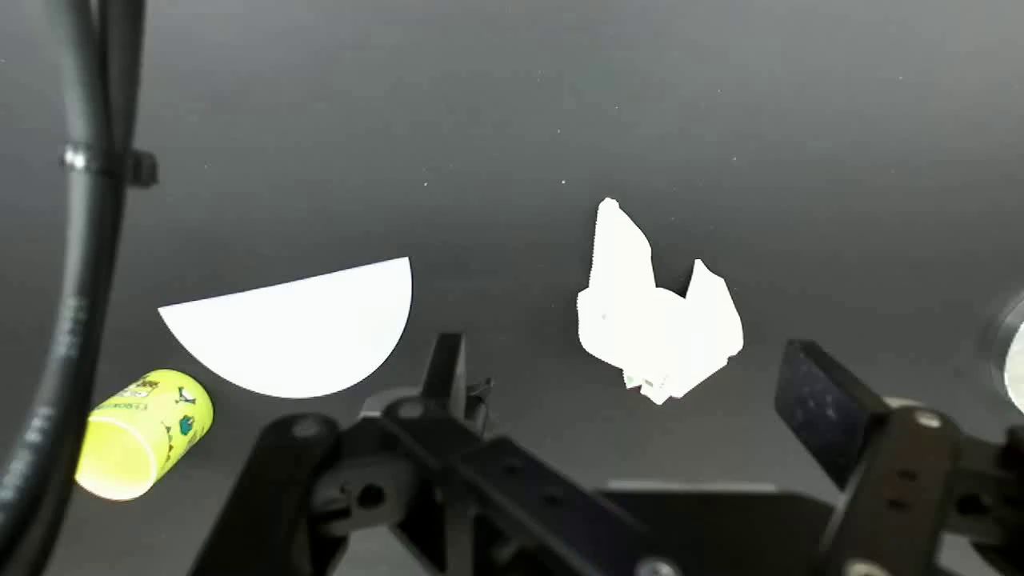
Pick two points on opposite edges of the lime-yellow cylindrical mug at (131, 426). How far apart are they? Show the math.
Physical size ≈ 8.3 cm
Edges: (106, 401), (171, 466)
Apparent size = √((171 - 106)² + (466 - 401)²) = 92 px
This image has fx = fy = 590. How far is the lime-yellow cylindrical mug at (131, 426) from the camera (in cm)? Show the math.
Depth = focal length × physical size / apparent size = 590 × 8.3 / 92 = 53.2 cm
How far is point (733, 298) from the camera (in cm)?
53.4
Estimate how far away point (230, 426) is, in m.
0.616
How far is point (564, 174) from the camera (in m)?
0.508
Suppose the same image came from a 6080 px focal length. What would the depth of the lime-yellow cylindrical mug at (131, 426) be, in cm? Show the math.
Depth = focal length × physical size / apparent size = 6080 × 8.3 / 92 = 548.5 cm
